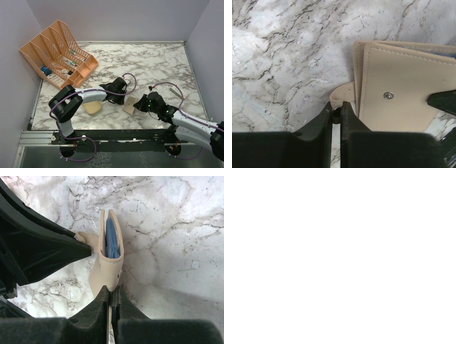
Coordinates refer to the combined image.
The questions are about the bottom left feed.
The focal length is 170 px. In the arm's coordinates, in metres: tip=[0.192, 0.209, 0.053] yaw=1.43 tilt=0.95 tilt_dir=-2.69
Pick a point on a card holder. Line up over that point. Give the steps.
Card holder: at (105, 271)
Going straight down, the gripper lands at: (138, 281)
Offset right in the image ~ 0.000 m
Offset up in the image ~ 0.017 m
Image right, in the arm's axes = (cos(yaw), sin(yaw)) = (cos(1.43), sin(1.43)) = (0.140, 0.990)
Image up, in the arm's axes = (-sin(yaw), cos(yaw)) = (-0.990, 0.140)
Move = offset right * image right + offset up * image up = 0.000 * (0.140, 0.990) + 0.017 * (-0.990, 0.140) = (-0.017, 0.002) m
New position = tip + move = (0.192, 0.209) + (-0.017, 0.002) = (0.175, 0.211) m
Length of the move = sqrt((-0.017)**2 + 0.002**2) = 0.017 m
Lined up before moving (within 0.02 m)? 0.017 < 0.02, so yes
